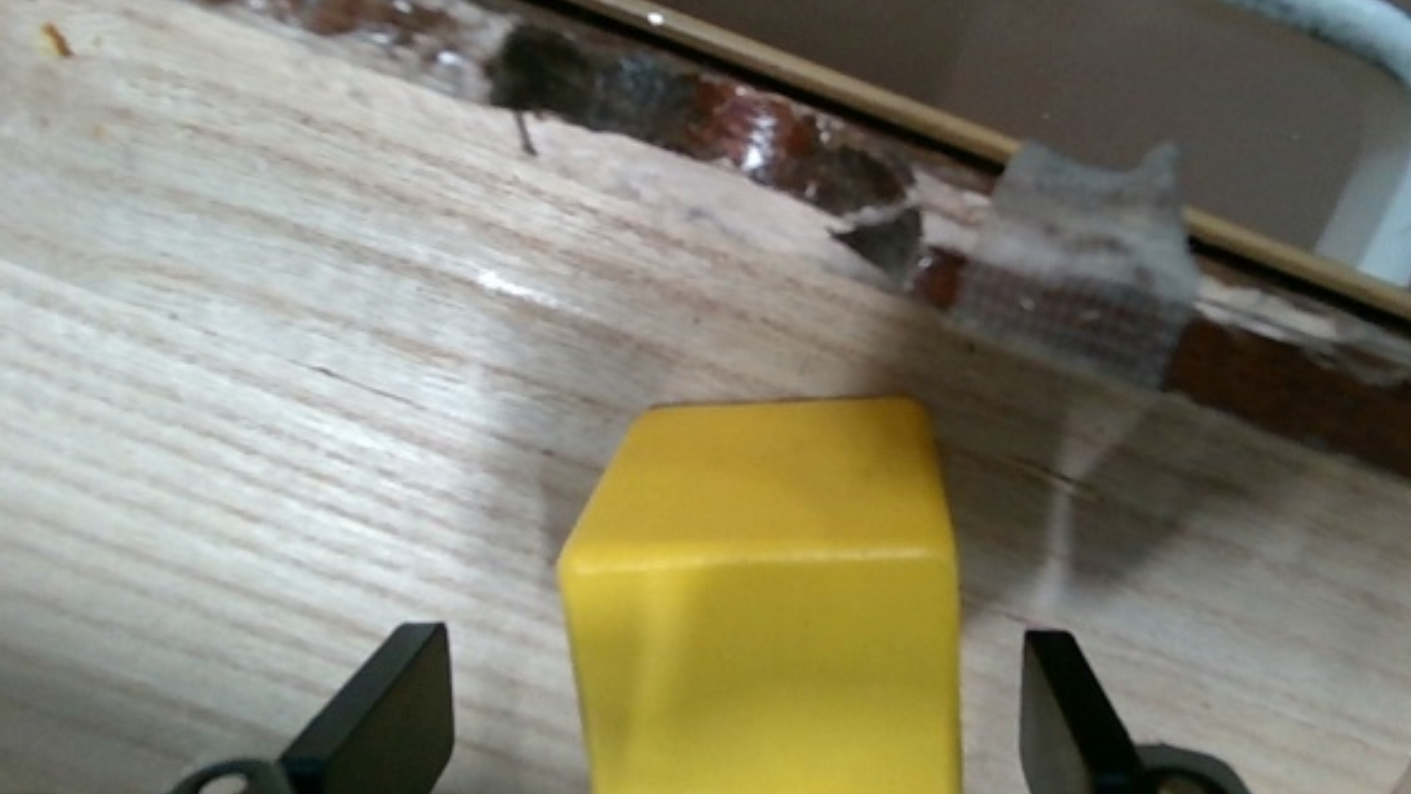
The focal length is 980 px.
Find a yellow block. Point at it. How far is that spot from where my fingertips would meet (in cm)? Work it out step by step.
Where the fingertips would meet: pixel (745, 654), depth ≈ 16.4 cm
Yellow block: pixel (761, 579), depth ≈ 11.8 cm
Forward = object depth - fingertip depth = 11.8 - 16.4 = -4.6 cm
Right of the fingertips ≈ 0.5 cm
Down from the fingertips ≈ -2.6 cm
Total distance = √(forward² + right² + down²) = √((-4.6)² + 0.5² + (-2.6)²) = 5.3 cm
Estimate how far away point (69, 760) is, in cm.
19.1
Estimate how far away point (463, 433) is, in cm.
16.7
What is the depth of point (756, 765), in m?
0.125
